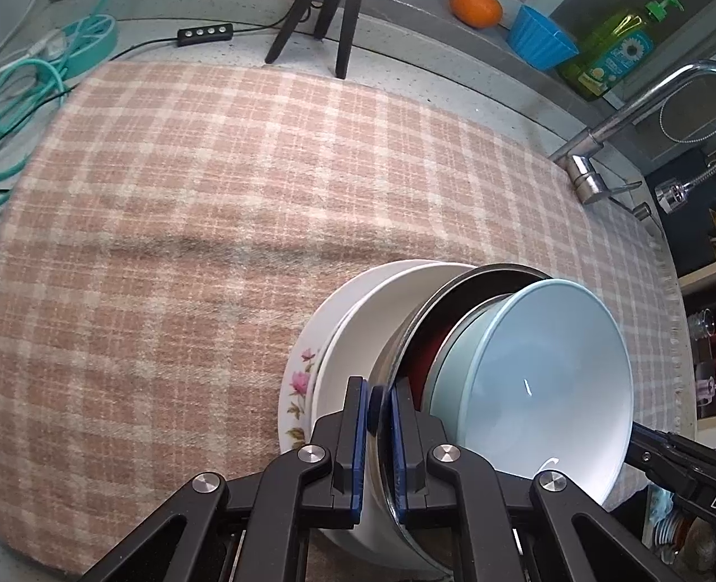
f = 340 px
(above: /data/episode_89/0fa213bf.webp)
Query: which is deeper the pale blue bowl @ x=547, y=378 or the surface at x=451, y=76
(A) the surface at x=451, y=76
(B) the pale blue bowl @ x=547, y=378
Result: A
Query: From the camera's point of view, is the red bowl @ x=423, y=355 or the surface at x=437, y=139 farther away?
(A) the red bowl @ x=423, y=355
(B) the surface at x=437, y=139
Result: B
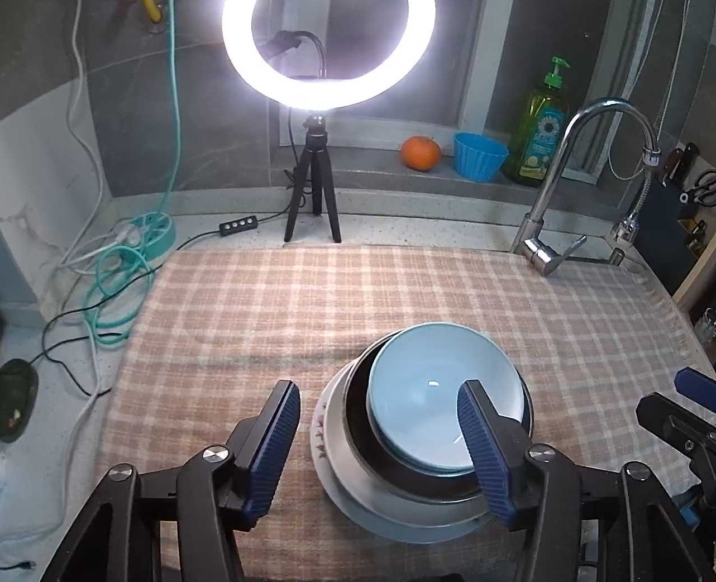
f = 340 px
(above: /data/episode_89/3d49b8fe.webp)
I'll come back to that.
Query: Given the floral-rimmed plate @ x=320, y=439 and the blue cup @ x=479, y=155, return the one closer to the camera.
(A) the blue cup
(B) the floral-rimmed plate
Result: B
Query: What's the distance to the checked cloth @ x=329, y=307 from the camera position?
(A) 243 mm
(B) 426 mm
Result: B
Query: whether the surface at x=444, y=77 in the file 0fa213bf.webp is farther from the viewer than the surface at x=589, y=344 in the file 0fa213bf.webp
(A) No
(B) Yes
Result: B
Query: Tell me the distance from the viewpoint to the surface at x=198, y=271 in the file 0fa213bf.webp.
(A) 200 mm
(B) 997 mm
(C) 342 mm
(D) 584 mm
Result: A
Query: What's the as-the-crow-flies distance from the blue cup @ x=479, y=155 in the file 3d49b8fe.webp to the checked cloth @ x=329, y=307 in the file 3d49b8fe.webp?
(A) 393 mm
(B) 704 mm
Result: A
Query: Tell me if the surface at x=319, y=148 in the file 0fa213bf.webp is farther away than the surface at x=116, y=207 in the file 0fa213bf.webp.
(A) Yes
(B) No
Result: A
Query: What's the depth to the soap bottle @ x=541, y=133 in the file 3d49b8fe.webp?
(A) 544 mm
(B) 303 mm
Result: A
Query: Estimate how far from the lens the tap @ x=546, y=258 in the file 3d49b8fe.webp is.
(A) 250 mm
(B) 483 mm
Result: B
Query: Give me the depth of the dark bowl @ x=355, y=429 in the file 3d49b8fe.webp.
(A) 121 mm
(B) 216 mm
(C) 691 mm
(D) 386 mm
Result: B
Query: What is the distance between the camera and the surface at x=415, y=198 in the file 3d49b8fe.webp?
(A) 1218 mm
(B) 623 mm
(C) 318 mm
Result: B
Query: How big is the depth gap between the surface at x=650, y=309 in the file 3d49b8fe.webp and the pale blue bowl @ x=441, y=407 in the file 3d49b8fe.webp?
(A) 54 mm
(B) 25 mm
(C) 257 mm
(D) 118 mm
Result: C
